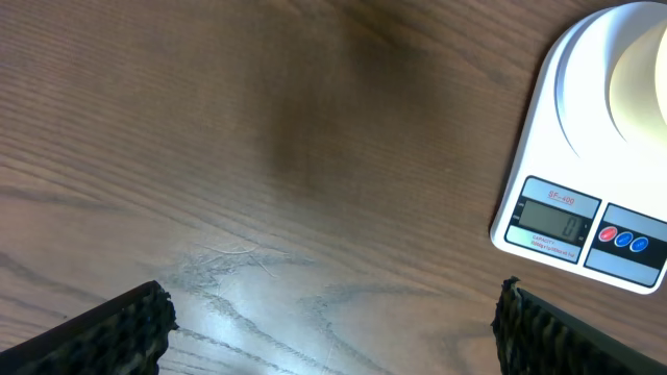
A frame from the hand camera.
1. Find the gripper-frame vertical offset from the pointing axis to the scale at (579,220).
down 6.7 cm
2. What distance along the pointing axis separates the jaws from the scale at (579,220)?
15.6 cm
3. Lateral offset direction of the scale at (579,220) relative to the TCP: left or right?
right
